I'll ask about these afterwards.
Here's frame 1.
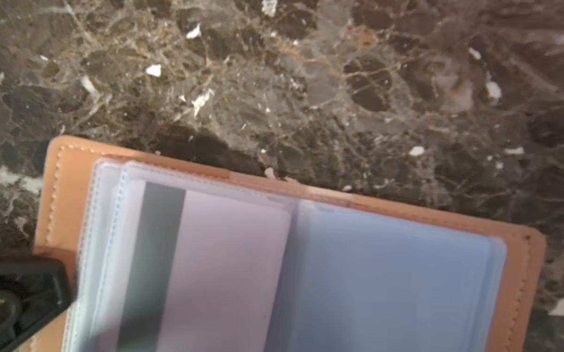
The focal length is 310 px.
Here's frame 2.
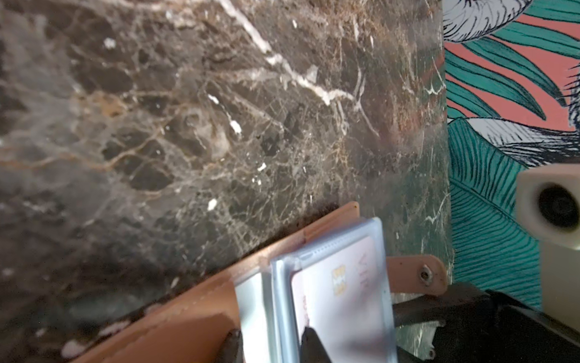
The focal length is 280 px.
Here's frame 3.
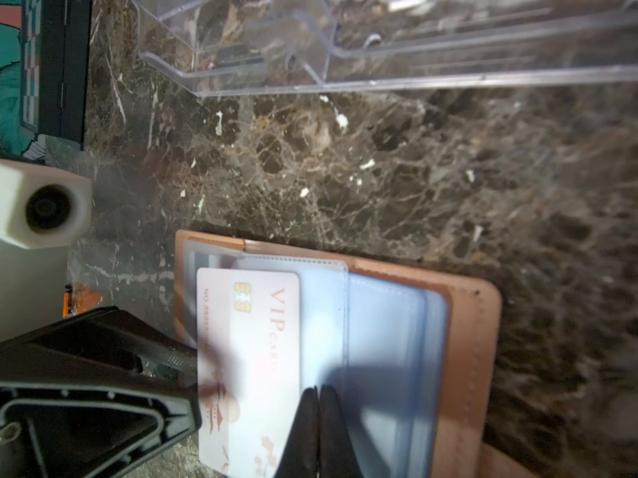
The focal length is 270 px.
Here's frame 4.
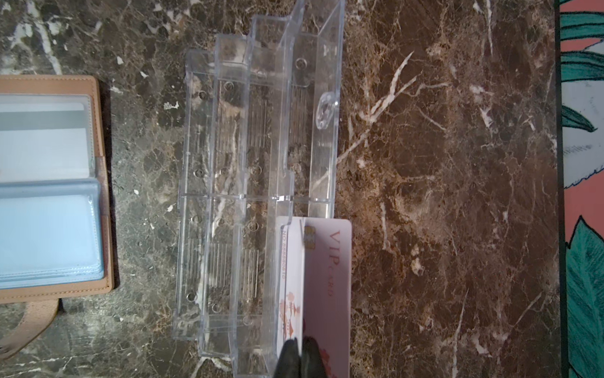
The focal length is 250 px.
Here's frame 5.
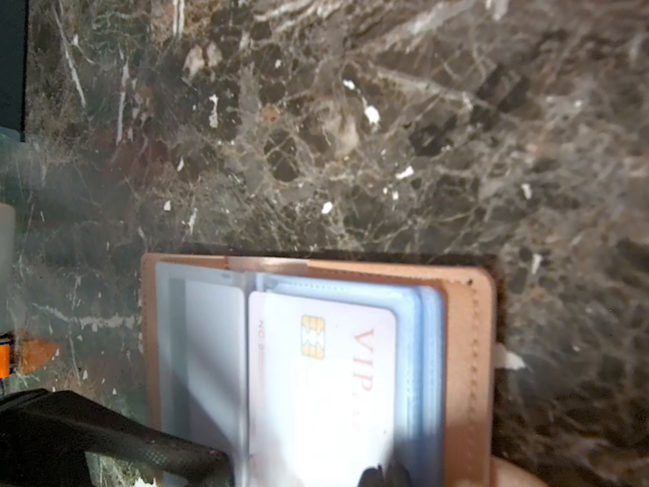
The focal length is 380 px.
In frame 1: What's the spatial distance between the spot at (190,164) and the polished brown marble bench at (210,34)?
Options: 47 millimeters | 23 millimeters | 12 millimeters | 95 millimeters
47 millimeters
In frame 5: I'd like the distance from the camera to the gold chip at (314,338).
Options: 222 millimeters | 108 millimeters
108 millimeters
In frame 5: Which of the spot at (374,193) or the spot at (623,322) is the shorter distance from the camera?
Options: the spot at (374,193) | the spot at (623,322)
the spot at (623,322)
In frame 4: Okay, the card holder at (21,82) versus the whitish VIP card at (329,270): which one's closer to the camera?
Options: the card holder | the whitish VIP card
the whitish VIP card
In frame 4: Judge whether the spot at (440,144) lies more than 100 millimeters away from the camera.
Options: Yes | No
Yes
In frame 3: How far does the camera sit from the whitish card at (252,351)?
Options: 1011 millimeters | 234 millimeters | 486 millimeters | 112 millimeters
112 millimeters
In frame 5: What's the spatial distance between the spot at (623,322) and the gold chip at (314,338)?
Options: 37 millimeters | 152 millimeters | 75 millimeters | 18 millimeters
75 millimeters
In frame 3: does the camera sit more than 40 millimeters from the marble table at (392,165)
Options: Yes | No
Yes
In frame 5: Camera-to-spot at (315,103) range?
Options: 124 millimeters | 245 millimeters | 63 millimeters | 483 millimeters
124 millimeters
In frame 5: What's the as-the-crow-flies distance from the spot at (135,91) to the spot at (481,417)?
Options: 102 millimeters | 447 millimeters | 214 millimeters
214 millimeters
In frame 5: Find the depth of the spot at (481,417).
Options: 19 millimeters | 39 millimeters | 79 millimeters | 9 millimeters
79 millimeters
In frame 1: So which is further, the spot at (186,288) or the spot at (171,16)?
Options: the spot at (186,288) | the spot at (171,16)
the spot at (171,16)
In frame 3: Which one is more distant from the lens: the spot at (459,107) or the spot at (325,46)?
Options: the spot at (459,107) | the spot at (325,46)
the spot at (325,46)
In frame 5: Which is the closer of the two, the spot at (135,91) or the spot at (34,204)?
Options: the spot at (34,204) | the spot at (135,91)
the spot at (135,91)
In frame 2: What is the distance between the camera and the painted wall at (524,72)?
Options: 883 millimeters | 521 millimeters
521 millimeters
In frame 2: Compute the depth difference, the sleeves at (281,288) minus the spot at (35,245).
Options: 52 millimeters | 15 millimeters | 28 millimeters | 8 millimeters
52 millimeters
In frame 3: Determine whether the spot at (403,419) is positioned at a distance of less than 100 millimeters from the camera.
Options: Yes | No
Yes
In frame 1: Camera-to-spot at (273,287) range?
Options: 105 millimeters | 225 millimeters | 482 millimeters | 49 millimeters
105 millimeters
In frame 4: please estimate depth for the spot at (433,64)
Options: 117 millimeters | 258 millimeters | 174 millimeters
258 millimeters
